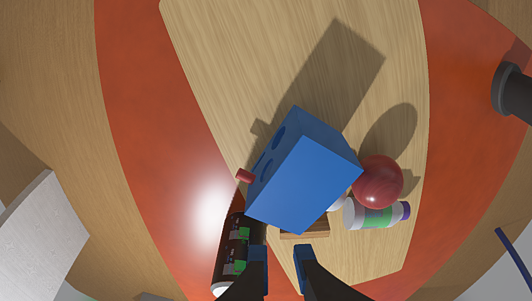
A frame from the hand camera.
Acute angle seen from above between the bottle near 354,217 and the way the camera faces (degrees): 90
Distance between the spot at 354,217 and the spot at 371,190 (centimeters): 6
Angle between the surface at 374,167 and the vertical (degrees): 14
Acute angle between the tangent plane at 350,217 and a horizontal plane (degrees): 90
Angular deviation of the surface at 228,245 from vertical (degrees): 0
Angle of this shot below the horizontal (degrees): 60
